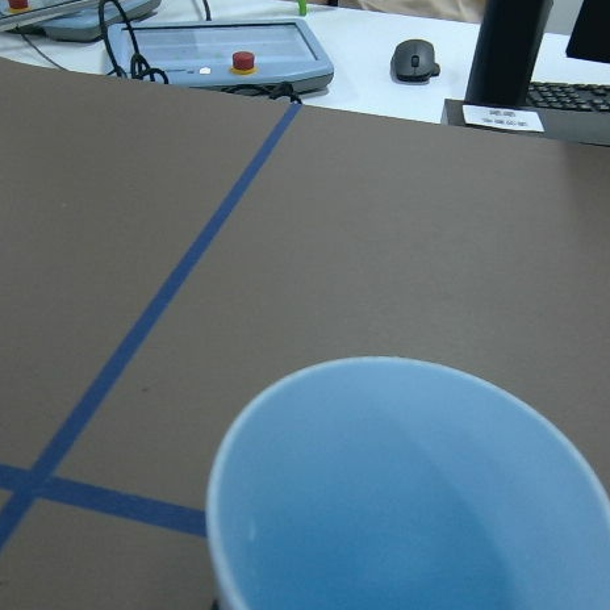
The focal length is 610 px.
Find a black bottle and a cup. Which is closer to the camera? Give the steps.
Black bottle: at (510, 38), depth ~ 65.9 cm
Cup: at (418, 497), depth ~ 17.0 cm
Comparison: 17.0 < 65.9
Closer: cup
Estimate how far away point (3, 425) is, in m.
0.27
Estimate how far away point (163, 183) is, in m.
0.43
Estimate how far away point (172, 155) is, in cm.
46.5
